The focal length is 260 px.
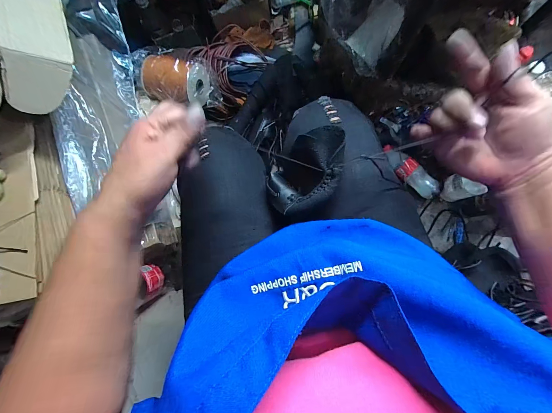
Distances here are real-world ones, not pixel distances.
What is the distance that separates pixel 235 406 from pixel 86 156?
1.322 ft

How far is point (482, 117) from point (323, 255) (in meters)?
0.194

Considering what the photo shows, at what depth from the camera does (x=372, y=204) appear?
0.316 metres

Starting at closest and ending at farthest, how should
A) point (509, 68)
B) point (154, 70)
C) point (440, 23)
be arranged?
point (509, 68) → point (440, 23) → point (154, 70)

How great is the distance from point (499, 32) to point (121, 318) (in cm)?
66.2

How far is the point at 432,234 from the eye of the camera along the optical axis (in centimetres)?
72.6

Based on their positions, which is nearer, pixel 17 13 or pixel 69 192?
pixel 17 13

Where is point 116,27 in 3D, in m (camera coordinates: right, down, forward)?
(-0.309, -0.346, 0.502)

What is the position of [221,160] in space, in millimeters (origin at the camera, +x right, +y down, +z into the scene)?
(-74, -62, 348)

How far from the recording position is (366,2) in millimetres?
436

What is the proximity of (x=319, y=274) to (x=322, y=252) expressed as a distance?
0.054 ft

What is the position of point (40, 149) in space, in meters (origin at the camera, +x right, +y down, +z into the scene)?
(-0.315, -0.076, 0.347)

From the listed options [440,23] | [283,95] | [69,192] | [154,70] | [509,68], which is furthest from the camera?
[283,95]

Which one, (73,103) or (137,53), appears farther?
(137,53)

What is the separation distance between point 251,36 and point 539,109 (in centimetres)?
73.0

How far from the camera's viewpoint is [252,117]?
0.711 meters

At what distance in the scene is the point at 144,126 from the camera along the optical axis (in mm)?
220

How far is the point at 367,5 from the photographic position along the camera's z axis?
0.435 meters

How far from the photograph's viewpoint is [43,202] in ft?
1.110

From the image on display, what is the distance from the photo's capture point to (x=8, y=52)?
0.276m

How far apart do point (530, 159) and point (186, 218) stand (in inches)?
14.98

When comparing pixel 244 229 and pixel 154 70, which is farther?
pixel 154 70

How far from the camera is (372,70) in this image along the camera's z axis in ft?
1.498
